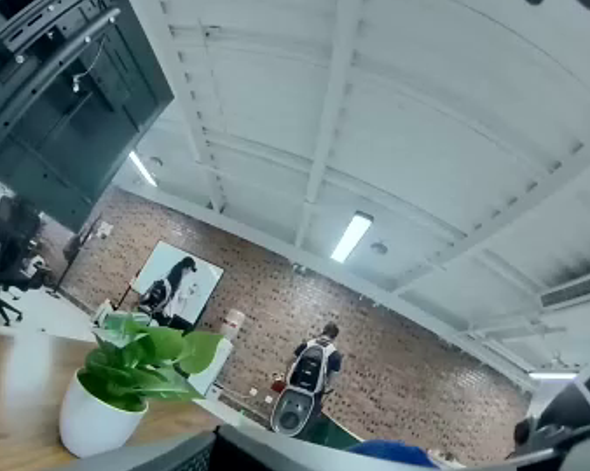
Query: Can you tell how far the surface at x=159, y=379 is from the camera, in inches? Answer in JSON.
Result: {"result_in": 9.1}
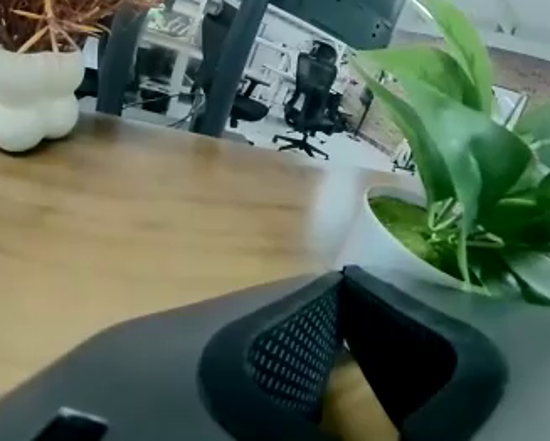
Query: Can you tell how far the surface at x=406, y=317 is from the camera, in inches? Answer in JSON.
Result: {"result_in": 2.9}
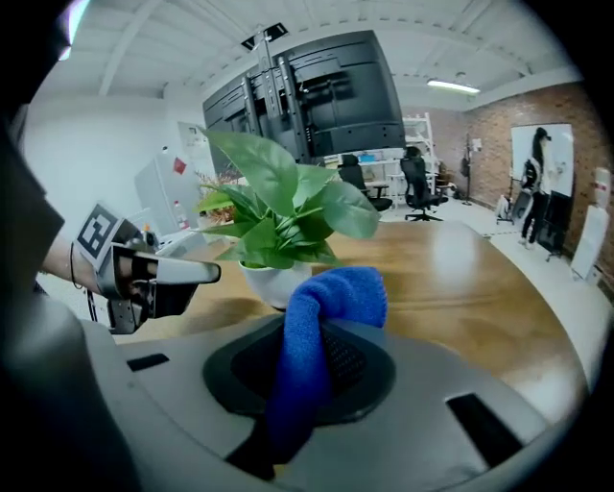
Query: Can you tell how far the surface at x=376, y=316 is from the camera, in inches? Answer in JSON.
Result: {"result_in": 4.0}
